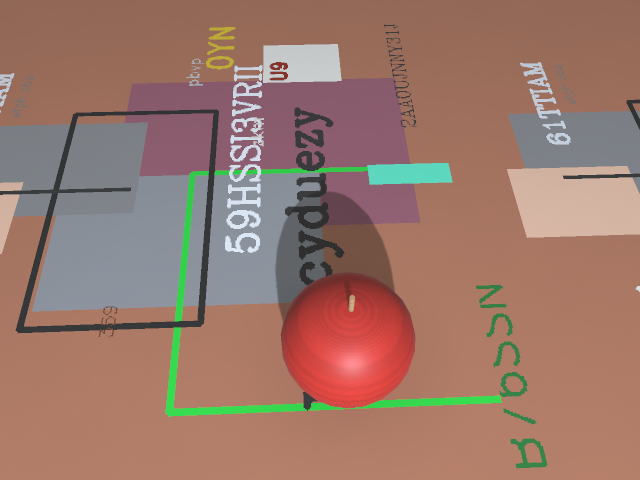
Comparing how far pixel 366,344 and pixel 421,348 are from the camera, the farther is pixel 421,348.
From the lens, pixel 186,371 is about 31.1 cm away.
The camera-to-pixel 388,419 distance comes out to 29.8 cm.
